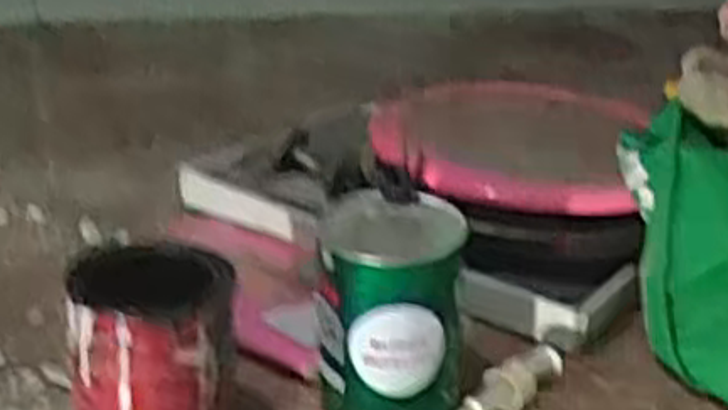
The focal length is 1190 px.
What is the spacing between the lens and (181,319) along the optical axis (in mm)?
708

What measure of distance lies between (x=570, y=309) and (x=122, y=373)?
348 mm

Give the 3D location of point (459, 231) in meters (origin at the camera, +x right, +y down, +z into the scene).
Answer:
(0.066, 0.019, 0.821)

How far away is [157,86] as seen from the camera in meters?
1.458

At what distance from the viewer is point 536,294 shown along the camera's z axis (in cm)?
89.0

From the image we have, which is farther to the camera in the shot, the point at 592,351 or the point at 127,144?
the point at 127,144

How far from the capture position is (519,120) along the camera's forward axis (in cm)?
114.1

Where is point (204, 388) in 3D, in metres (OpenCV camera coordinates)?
(-0.097, 0.112, 0.727)

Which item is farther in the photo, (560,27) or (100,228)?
(560,27)

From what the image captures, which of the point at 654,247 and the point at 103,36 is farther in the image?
the point at 103,36

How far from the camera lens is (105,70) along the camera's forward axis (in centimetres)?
154.6

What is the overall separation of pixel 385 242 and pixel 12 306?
32.0 cm

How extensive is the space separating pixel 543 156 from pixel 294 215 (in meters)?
0.308

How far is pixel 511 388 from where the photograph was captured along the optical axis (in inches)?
32.22

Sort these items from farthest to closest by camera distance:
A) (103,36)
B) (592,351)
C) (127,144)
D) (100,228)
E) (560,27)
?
(560,27) → (103,36) → (127,144) → (100,228) → (592,351)

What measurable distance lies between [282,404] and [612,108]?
0.490 meters

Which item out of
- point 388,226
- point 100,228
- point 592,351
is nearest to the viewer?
point 388,226

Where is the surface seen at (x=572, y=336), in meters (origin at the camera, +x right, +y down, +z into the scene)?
(0.159, 0.100, 0.906)

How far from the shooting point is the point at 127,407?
2.374 ft

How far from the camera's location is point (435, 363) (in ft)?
2.543

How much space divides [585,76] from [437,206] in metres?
1.139

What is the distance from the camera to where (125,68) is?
1.517 metres

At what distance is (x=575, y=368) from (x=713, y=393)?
4.03 inches
